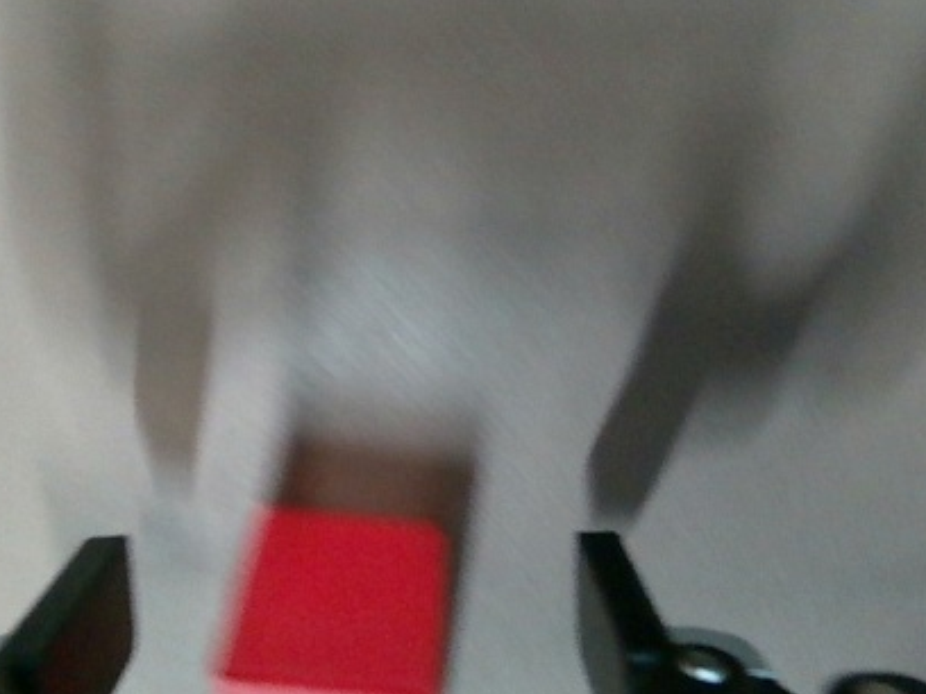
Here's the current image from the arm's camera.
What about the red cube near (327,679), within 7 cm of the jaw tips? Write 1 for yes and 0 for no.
1
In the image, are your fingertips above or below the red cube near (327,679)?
above
